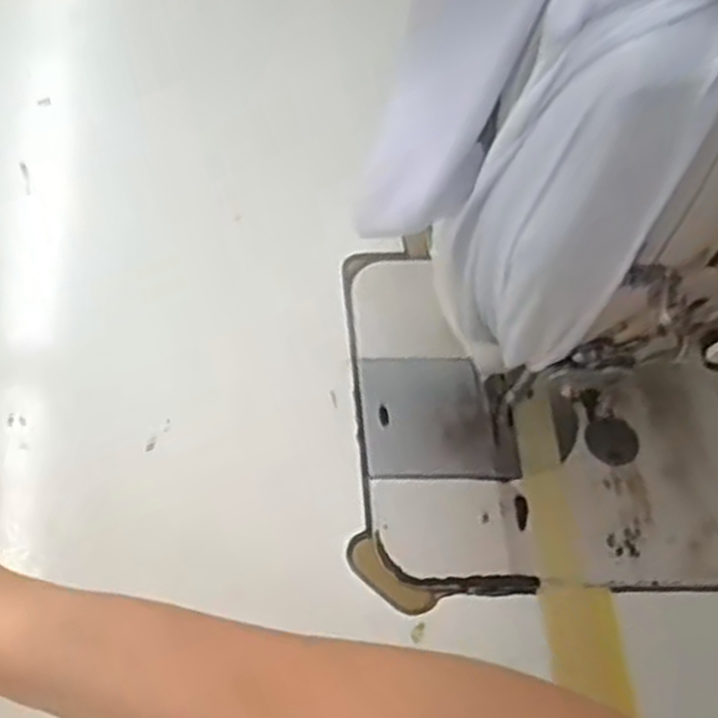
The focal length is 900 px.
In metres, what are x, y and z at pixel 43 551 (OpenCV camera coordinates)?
(-0.137, 0.082, 0.367)

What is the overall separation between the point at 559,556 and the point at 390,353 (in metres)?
0.122

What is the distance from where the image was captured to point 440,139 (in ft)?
1.116

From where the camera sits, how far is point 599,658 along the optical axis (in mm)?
378

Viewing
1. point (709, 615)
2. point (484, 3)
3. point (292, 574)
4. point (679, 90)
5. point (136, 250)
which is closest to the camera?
point (679, 90)

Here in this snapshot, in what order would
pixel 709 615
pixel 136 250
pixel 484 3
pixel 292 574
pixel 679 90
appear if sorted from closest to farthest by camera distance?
pixel 679 90
pixel 484 3
pixel 292 574
pixel 709 615
pixel 136 250

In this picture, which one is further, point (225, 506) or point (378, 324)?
point (378, 324)

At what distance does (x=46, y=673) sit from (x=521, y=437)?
25.6 cm

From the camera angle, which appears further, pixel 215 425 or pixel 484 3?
pixel 215 425

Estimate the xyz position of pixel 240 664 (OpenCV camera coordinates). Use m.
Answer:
(-0.035, 0.092, 0.261)

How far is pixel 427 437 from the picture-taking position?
430 mm

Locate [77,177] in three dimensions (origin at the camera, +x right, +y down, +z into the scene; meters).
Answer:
(-0.154, -0.098, 0.488)

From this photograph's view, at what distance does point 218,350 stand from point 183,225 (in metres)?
0.081

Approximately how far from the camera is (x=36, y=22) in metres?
0.548

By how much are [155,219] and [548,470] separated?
236mm

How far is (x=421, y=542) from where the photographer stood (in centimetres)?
40.1

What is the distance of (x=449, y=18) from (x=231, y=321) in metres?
0.183

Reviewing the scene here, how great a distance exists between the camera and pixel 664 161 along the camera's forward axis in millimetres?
261

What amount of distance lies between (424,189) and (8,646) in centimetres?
21.7

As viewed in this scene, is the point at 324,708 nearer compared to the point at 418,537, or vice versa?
the point at 324,708

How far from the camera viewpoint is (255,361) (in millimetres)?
442

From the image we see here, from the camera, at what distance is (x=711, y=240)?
11.29 inches

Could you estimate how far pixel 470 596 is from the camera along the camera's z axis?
38.9cm
